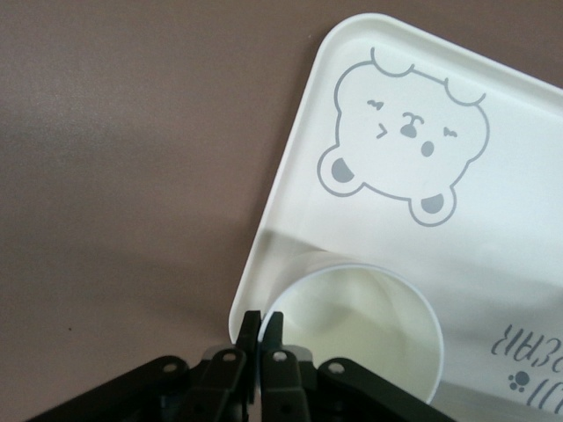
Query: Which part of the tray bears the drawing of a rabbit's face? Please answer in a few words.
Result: None; the drawing shows a bear.
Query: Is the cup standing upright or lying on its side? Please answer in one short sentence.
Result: The cup is standing upright.
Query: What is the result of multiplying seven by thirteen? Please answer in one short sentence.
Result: Seven multiplied by thirteen is ninety-one.
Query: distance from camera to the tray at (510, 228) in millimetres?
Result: 221mm.
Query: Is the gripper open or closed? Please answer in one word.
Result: Closed
